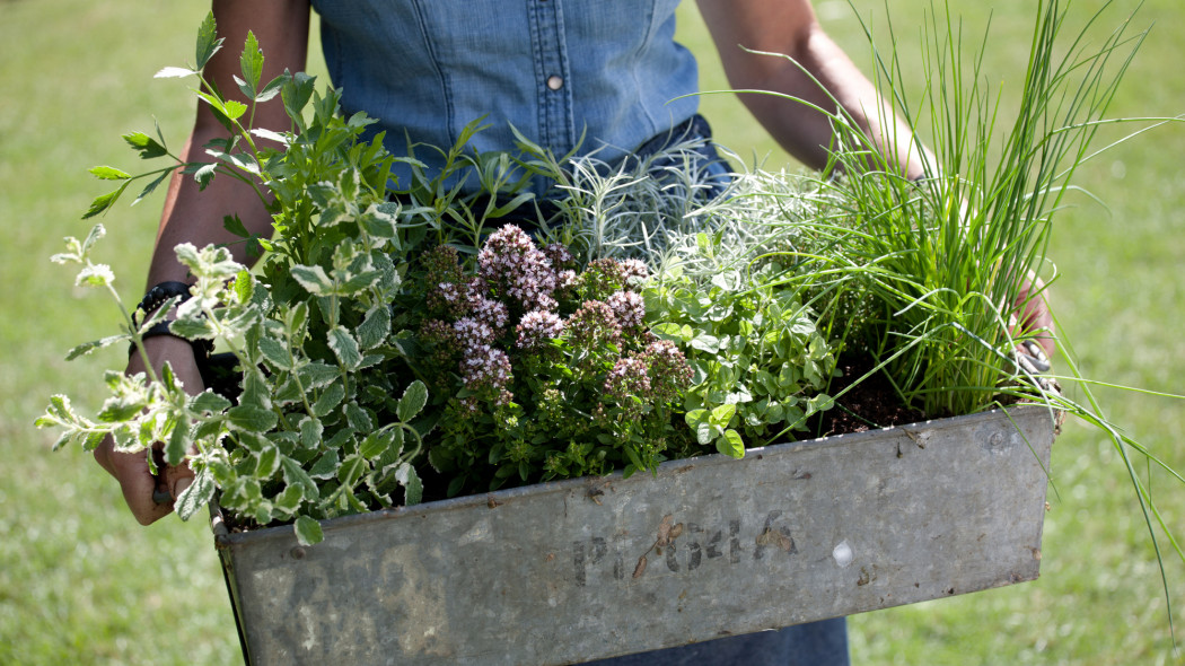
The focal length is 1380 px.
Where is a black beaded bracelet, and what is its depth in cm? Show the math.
Position in the image: (165, 331)
Opposite edges: (142, 333), (213, 349)
Size in the image = sqrt((213 - 142)^2 + (349 - 333)^2) = 73 px
Real size: about 5.7 cm
Depth = focal length * real size / size in the image = 1380 * 5.7 / 73 = 107.8 cm
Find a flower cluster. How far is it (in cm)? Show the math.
Position in the image: (543, 362)
Opposite edges: (424, 287), (664, 441)
Size in the image = sqrt((664 - 424)^2 + (441 - 287)^2) = 285 px
Real size: about 20.2 cm
Depth = focal length * real size / size in the image = 1380 * 20.2 / 285 = 97.8 cm
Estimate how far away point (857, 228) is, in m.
1.064
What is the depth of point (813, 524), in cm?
98.3
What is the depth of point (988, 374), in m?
1.022
